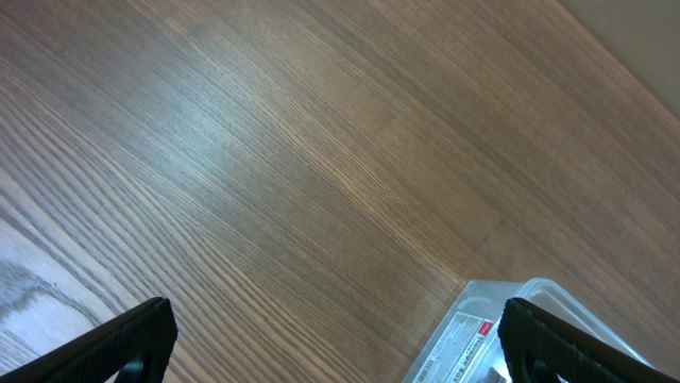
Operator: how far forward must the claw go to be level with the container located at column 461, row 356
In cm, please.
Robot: 11.7 cm from the fingertips.
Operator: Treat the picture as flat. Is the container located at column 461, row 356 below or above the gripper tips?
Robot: The container located at column 461, row 356 appears below the gripper tips in the picture.
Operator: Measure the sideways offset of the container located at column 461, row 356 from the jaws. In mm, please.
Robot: 96 mm right or so.
